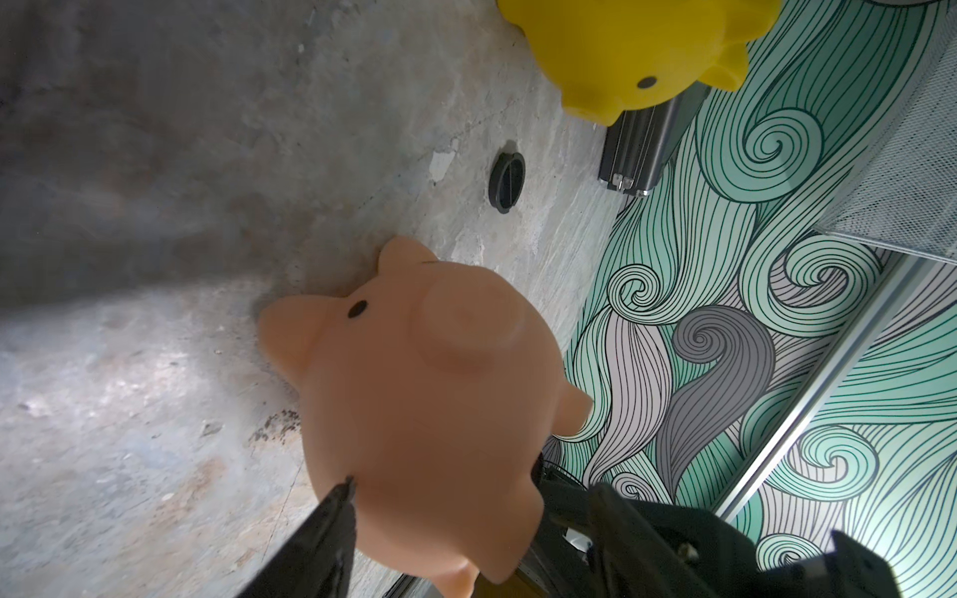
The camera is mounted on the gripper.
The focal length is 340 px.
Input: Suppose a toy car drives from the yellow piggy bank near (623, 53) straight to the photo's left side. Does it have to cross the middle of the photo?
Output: Yes.
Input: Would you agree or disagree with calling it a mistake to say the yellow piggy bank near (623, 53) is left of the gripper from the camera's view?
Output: Agree.
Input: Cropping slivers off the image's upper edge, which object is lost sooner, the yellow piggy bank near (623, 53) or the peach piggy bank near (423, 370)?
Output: The yellow piggy bank.
